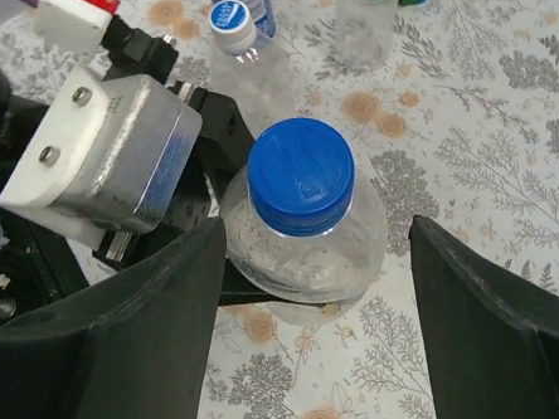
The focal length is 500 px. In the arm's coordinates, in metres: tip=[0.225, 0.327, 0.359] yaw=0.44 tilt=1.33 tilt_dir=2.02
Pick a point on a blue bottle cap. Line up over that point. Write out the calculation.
Blue bottle cap: pixel (301, 167)
Spot straight below the gripper: (318, 227)
Gap right in the image: about -0.003 m
Gap up in the image: about 0.009 m
Image right, in the arm's axes = (cos(yaw), sin(yaw)) = (cos(0.44), sin(0.44)) = (0.905, 0.426)
Image up, in the arm's axes = (-sin(yaw), cos(yaw)) = (-0.426, 0.905)
Move = gap right * image right + gap up * image up = -0.003 * (0.905, 0.426) + 0.009 * (-0.426, 0.905) = (-0.007, 0.007) m
Target = tip + move = (0.225, 0.327) + (-0.007, 0.007) = (0.218, 0.334) m
Distance to move = sqrt((-0.007)^2 + 0.007^2) = 0.010 m
Lined up before the move (within 0.02 m)? 0.010 < 0.02, so yes
